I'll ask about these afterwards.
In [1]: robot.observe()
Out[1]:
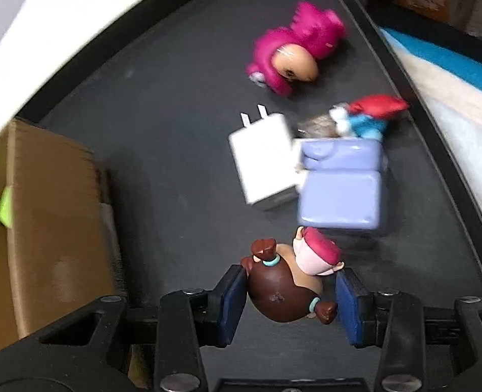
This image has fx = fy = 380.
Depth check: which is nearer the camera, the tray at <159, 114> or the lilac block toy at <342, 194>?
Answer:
The lilac block toy.
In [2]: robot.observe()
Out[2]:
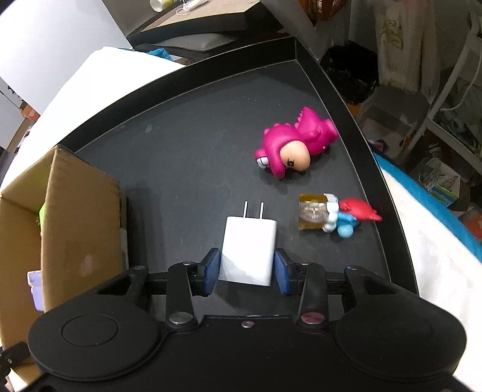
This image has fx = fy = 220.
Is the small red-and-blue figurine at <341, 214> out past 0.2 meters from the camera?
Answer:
No.
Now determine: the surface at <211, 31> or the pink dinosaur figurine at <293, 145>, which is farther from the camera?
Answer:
The surface at <211, 31>.
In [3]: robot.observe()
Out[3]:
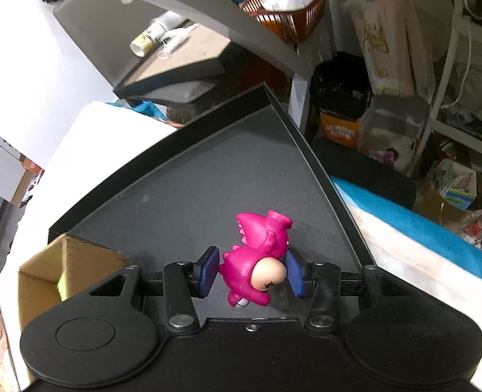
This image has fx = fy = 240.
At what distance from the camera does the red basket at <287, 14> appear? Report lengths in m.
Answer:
0.280 meters.
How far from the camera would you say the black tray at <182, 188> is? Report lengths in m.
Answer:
0.248 meters.
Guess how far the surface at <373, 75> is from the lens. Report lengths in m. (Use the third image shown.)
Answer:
0.362 meters.
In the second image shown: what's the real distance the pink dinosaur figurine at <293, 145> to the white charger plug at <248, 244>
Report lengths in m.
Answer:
0.073 meters.
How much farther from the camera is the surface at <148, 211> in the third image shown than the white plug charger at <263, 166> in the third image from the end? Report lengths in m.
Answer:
0.051 meters.
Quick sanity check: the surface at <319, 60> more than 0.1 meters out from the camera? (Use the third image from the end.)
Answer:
Yes.
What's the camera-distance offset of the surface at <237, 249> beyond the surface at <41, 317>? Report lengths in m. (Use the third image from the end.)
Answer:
0.046 meters.
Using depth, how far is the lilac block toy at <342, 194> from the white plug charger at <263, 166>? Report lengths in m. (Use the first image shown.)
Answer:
0.056 meters.
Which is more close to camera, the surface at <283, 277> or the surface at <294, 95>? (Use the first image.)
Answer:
The surface at <283, 277>.
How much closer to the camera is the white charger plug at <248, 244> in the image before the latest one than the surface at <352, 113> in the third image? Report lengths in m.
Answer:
0.347 meters.
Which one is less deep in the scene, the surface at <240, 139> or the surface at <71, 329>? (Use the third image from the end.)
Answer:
The surface at <71, 329>.
